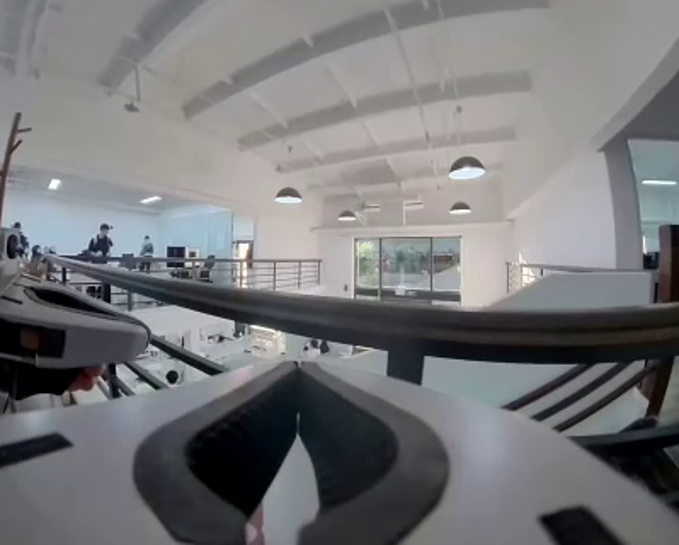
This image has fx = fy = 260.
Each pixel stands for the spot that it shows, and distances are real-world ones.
The Euclidean distance from pixel (264, 208) to pixel (365, 11) measures 4.4 metres.
Seen from the camera, of pixel (254, 166) and pixel (365, 11) the further one is pixel (254, 166).
In the real scene, pixel (446, 324) and pixel (125, 92) are separated by 4.6 metres, point to point.
